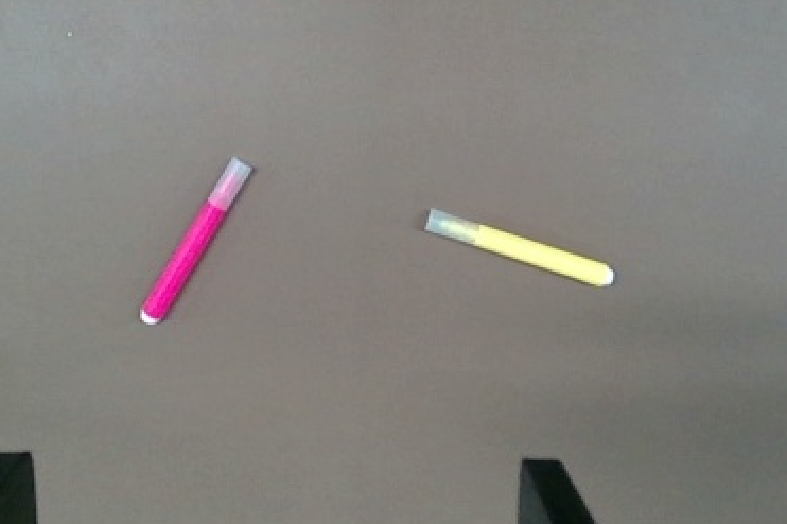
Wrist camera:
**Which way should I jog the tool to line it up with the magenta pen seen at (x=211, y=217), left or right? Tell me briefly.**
Left.

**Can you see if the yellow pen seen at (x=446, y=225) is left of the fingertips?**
nope

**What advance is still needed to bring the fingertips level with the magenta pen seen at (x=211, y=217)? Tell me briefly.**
Still 411 mm.

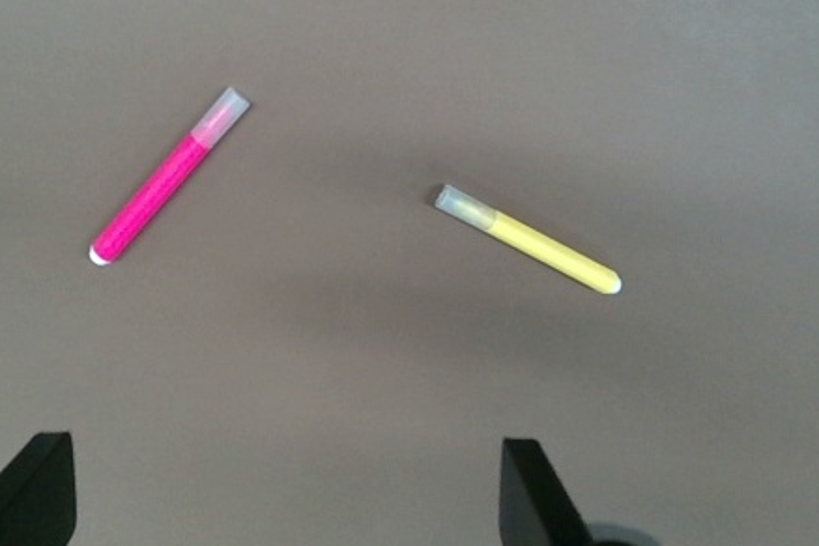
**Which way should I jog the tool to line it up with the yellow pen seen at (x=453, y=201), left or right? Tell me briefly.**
Right.

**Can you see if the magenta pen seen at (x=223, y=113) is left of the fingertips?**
yep

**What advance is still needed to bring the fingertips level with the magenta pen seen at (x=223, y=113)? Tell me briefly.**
Still 259 mm.

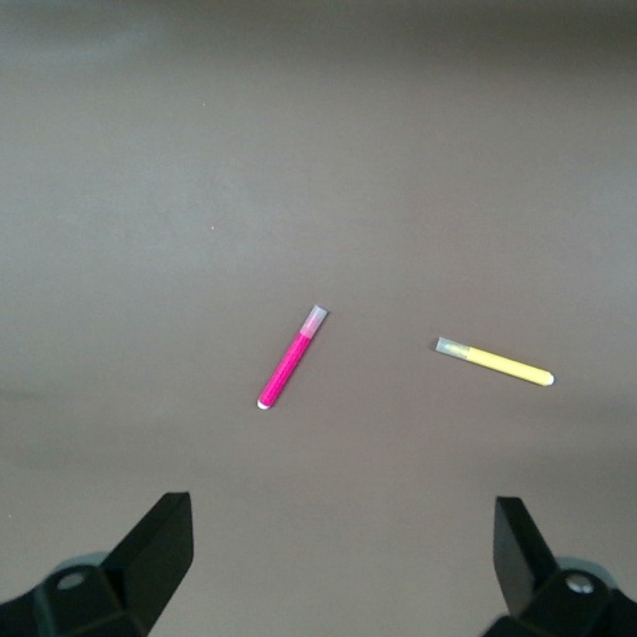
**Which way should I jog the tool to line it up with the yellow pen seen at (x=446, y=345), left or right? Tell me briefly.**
Right.

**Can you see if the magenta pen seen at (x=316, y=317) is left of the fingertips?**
yep

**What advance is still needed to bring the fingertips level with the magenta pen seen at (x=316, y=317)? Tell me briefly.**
Still 413 mm.

